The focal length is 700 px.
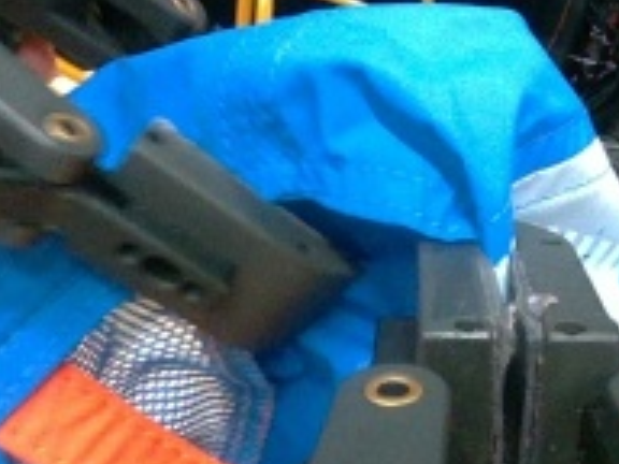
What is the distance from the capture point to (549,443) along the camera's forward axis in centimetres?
7.4

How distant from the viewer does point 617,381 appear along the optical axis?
0.220 ft

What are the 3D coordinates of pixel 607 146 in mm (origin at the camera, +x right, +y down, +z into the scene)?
(891, -257, 1994)

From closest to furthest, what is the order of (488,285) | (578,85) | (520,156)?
(488,285) → (520,156) → (578,85)

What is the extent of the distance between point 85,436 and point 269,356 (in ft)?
0.095

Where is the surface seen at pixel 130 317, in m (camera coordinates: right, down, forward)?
(-0.027, 0.013, 0.112)

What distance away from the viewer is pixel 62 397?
10.3 cm

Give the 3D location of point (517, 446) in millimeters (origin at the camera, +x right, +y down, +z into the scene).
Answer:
(24, 25, 79)

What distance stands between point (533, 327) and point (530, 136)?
4.4 centimetres

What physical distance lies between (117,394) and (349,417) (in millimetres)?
50

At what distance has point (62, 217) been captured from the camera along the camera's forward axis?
0.090 meters

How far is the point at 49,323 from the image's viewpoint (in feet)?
0.393

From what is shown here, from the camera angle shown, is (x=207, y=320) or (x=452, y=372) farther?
(x=207, y=320)

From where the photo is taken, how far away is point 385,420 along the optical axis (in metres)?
0.064

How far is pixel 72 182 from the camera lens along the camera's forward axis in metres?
0.090

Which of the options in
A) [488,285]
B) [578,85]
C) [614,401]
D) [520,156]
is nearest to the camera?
[614,401]

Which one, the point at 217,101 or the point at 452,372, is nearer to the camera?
the point at 452,372

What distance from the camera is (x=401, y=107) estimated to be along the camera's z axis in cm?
9.6

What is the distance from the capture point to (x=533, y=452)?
0.247 ft

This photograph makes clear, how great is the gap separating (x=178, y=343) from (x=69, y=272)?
0.078 feet

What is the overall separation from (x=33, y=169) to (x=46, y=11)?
0.056 meters

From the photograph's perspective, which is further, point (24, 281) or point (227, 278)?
point (24, 281)

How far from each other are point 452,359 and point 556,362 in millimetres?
11
